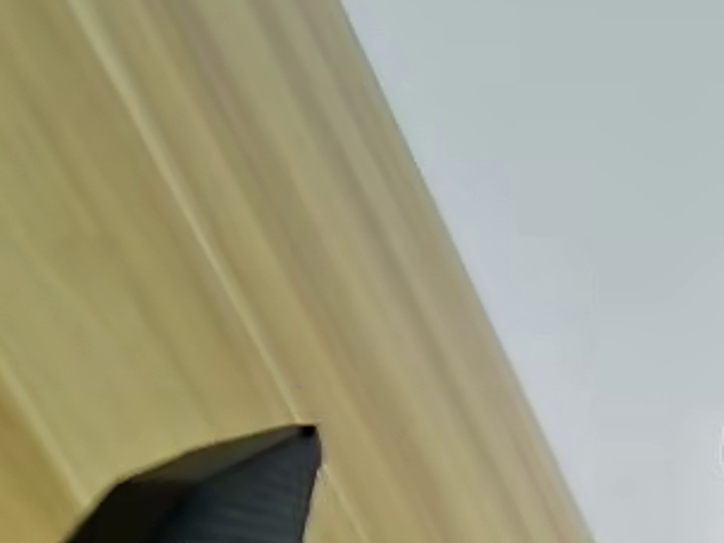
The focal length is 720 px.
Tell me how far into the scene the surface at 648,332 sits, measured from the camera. 0.576 metres.
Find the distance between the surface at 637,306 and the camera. 0.572 metres.
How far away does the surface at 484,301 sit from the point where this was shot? 0.596 metres.
